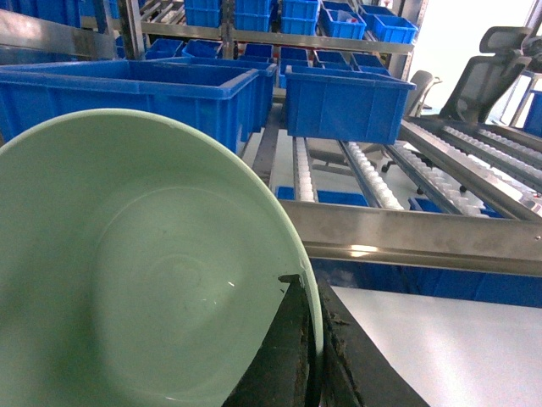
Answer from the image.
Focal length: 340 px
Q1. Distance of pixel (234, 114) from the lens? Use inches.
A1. Around 22.3in.

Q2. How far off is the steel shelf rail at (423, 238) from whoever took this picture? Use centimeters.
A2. Somewhere near 53.8cm.

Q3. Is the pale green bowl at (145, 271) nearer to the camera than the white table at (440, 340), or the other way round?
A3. That's the pale green bowl.

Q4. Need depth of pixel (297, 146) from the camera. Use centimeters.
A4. Estimated at 91.7cm.

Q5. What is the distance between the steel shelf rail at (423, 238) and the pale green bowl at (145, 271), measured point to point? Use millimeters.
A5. Approximately 494mm.

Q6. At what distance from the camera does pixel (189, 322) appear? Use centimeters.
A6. Around 12.9cm.

